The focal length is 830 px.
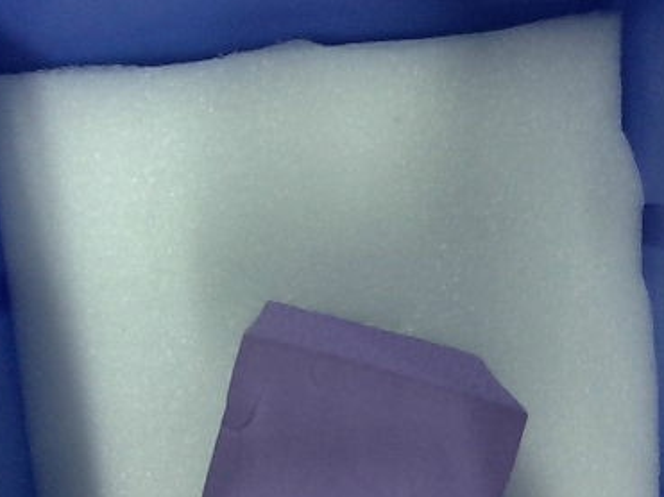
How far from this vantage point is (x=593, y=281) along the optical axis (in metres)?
0.21

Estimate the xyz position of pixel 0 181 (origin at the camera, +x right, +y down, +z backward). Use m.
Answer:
(-0.086, -0.018, -0.215)

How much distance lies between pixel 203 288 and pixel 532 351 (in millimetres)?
86

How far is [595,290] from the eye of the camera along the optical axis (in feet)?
0.69

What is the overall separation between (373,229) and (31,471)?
0.11 m

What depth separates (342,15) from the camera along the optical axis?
0.670ft

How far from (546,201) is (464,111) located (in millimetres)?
31

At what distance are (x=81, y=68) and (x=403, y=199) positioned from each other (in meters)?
0.09

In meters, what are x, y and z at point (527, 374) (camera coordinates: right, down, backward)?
(0.050, 0.032, -0.213)

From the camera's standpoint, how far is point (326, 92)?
21.0 cm

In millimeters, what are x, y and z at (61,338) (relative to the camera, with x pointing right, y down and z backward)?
(-71, 24, -217)

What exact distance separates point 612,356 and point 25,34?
0.552ft

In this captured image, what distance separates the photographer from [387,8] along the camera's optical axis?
20.3 centimetres

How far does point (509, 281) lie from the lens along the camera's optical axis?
8.33 inches

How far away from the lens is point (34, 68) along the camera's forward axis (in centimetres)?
21.7

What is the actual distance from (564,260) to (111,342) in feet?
0.39

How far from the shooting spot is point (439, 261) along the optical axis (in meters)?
0.21

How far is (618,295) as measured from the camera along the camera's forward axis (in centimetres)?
21.2
